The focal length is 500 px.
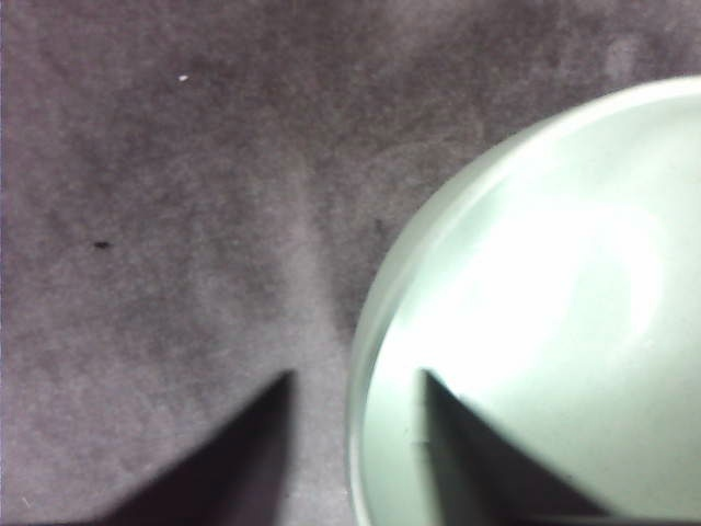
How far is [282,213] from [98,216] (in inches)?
1.85

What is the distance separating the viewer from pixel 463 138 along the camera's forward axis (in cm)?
14.3

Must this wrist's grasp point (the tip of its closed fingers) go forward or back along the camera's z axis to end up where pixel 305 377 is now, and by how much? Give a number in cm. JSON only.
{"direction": "forward", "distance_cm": 2.9}

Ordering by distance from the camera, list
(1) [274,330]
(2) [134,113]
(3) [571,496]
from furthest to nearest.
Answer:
1. (1) [274,330]
2. (2) [134,113]
3. (3) [571,496]

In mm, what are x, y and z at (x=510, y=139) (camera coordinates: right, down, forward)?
(27, -22, 90)

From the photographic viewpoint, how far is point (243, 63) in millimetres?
127

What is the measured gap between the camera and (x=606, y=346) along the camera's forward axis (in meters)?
0.147

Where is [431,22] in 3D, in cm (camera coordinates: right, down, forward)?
(1.9, -6.4, 13.3)

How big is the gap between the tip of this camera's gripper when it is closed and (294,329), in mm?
33

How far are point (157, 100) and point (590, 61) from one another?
12.0 cm

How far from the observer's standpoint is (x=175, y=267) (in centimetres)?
13.7

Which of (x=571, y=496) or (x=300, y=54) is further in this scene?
(x=300, y=54)

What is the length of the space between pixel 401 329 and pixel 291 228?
0.042 metres

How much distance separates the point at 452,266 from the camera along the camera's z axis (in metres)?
0.128

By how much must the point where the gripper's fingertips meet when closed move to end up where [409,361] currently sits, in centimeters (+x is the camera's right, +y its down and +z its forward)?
(1.2, -0.4, 0.6)

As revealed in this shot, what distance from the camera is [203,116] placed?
0.422ft

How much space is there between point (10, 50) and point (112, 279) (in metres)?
0.059

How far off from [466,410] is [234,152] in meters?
0.086

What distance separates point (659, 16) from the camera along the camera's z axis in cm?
14.5

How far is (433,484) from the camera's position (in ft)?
0.340

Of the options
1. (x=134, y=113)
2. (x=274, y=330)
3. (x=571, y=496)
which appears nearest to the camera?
(x=571, y=496)

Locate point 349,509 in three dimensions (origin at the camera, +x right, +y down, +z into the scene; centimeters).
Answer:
(-0.3, 8.2, 16.7)

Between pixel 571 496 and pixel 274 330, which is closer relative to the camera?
pixel 571 496

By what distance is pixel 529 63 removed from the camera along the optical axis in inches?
5.55

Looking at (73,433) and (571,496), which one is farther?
(73,433)

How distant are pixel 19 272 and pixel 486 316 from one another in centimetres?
12.4

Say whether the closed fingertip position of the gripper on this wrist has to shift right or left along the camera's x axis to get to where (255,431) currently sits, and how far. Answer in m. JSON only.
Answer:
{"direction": "left", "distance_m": 0.020}
